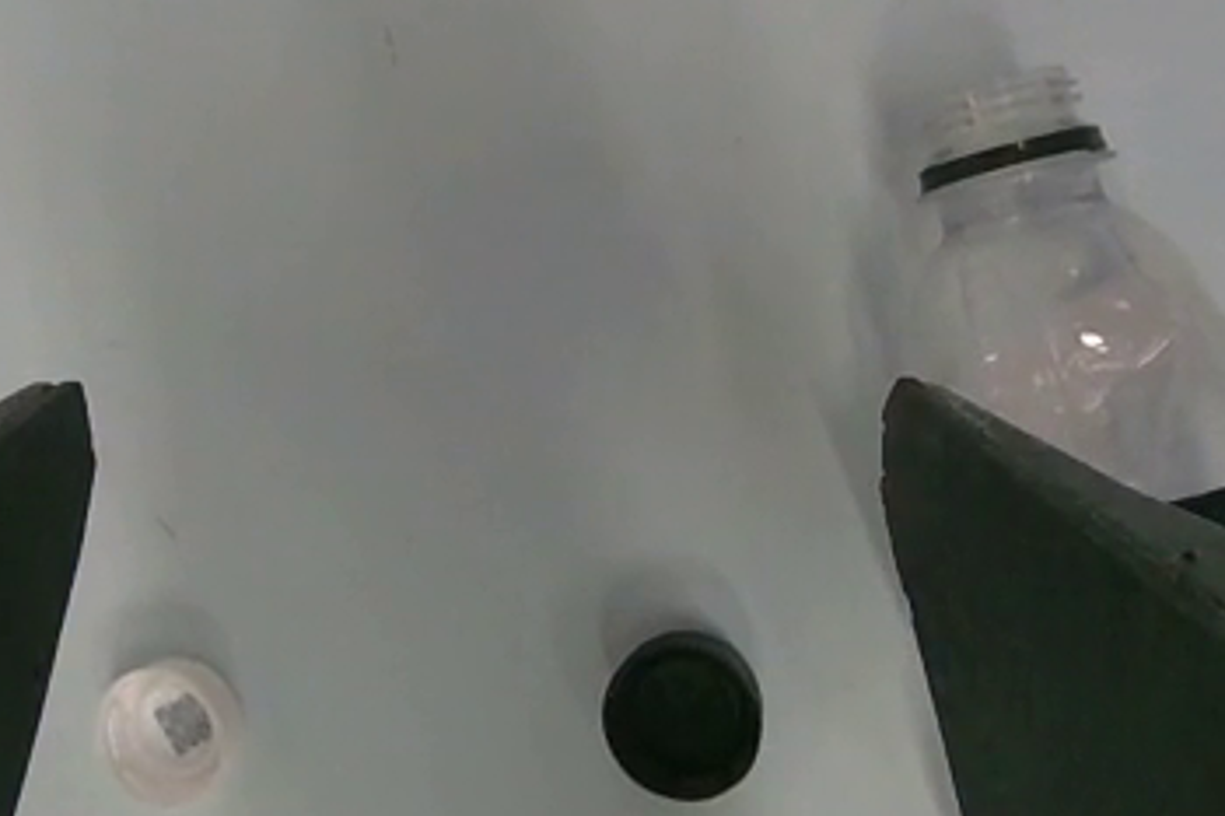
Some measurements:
direction to move the white cap at (169, 726) to reach the black cap at (687, 712), left or right: right
From the camera's view, relative to the uncapped Pepsi bottle, the black cap at (687, 712) is on the left.
Sliding the uncapped Pepsi bottle over to the black cap at (687, 712) would move it in the image in this vertical direction: down.
Toward the uncapped Pepsi bottle, the white cap at (169, 726) must move in the image in this vertical direction: up.
